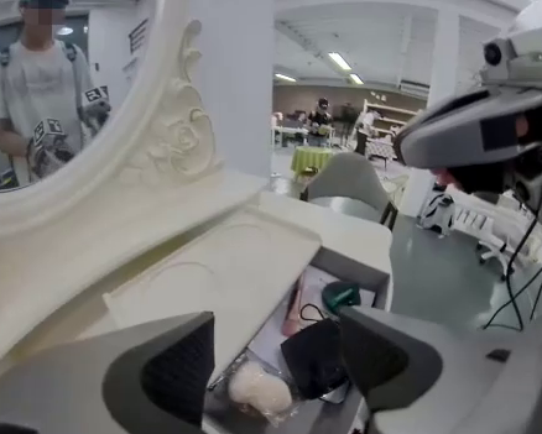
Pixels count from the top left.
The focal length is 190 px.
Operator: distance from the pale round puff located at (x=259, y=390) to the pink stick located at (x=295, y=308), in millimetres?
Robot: 108 millimetres
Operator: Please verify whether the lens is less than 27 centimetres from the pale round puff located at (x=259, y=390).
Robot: yes
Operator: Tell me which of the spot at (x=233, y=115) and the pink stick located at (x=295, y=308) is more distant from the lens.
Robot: the spot at (x=233, y=115)
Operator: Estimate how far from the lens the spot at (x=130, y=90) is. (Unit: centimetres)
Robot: 21.7 centimetres
